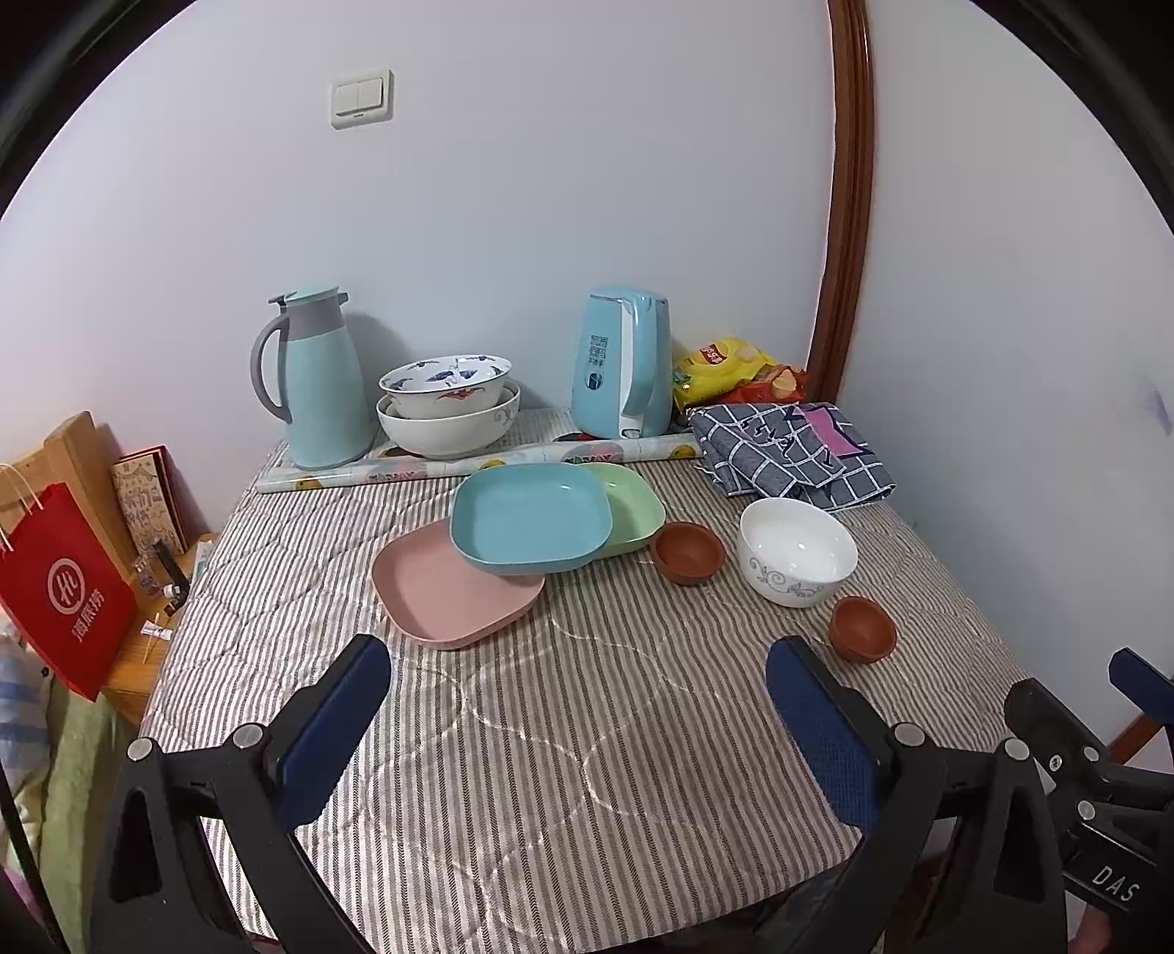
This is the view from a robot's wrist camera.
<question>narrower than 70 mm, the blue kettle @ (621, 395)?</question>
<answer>No</answer>
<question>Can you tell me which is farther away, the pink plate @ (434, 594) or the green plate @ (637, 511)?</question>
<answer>The green plate</answer>
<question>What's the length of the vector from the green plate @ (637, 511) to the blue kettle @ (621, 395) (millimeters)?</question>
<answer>~171 mm</answer>
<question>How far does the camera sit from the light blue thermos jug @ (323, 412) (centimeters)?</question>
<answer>~51.2 cm</answer>
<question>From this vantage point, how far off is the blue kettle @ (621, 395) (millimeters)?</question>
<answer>~573 mm</answer>
